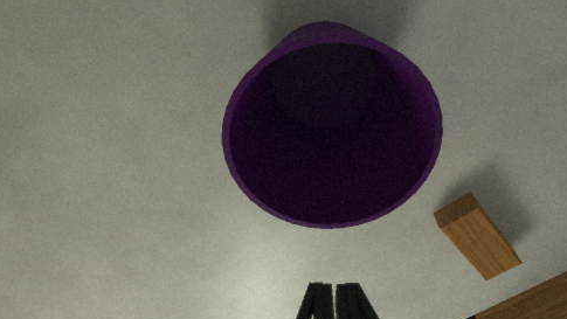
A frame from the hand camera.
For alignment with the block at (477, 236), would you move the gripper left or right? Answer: Right.
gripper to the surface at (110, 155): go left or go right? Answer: Left.
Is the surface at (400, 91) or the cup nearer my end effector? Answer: The surface at (400, 91).
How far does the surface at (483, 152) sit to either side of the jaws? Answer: Right: 0.109m.
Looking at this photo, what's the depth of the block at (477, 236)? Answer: About 0.281m.
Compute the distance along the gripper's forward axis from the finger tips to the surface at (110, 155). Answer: About 0.155m.
